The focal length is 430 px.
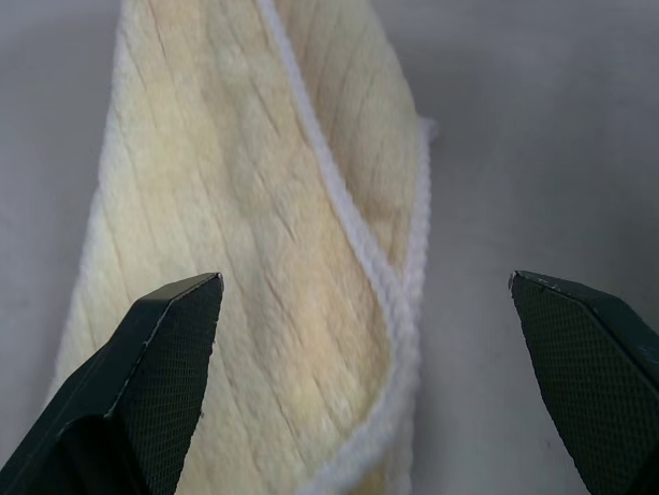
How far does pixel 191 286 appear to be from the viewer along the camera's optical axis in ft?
0.290

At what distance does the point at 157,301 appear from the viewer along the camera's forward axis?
0.077 metres

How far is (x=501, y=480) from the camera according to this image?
0.117 meters

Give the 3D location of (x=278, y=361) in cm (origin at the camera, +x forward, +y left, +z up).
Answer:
(12.8, 1.5, -3.4)

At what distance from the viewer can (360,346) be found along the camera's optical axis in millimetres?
131

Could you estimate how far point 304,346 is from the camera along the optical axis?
5.08 inches

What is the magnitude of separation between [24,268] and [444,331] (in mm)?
175

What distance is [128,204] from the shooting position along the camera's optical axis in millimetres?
180

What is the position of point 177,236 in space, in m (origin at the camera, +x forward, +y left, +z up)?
(0.166, 0.059, 0.004)

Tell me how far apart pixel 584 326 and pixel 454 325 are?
0.073 metres

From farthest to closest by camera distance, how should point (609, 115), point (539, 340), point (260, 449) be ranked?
1. point (609, 115)
2. point (260, 449)
3. point (539, 340)

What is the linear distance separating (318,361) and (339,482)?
33 mm

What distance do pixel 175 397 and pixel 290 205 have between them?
9.8cm

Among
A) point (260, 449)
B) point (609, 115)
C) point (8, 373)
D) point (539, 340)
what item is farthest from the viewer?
point (609, 115)

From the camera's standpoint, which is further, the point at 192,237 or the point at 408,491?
the point at 192,237

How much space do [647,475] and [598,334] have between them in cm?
2.1

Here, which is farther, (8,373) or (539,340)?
(8,373)

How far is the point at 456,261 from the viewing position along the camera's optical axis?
0.531ft

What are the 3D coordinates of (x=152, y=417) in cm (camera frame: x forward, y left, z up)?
(6.5, 2.7, -2.6)

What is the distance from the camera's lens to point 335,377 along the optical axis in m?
0.125

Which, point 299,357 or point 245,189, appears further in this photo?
point 245,189

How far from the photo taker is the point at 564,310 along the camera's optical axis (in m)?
0.080
